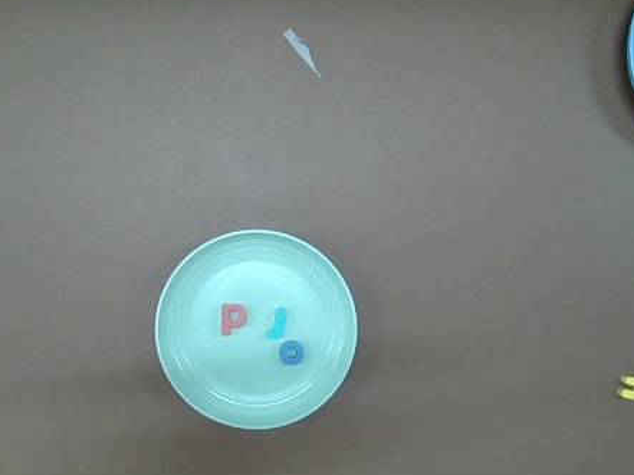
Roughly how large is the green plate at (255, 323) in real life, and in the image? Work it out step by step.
Physical size ≈ 19.6 cm
Opposite edges: (155, 329), (355, 329)
Size in the image = 355 − 155 = 200 px
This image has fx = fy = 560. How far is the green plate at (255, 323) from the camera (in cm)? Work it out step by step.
Depth = focal length × physical size / size in the image = 560 × 19.6 / 200 = 54.9 cm
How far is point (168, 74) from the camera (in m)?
0.537
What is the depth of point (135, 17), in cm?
52.9
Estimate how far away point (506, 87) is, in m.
0.550
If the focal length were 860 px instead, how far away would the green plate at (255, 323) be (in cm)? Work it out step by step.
Depth = focal length × physical size / size in the image = 860 × 19.6 / 200 = 84.3 cm
